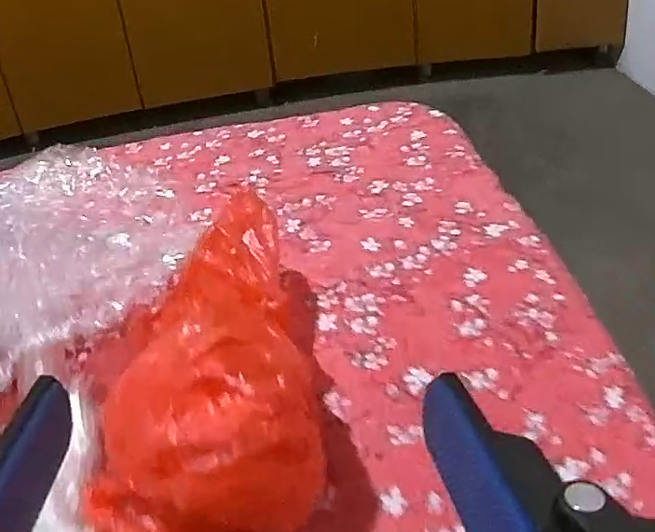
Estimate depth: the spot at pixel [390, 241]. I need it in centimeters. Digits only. 29.1
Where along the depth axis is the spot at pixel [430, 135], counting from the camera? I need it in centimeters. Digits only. 37.3
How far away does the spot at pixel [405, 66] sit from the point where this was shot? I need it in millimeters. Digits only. 1572
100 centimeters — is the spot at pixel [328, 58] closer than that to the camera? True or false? False.
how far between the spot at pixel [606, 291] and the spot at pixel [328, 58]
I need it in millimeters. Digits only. 977
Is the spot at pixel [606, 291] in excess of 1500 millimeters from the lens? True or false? False.
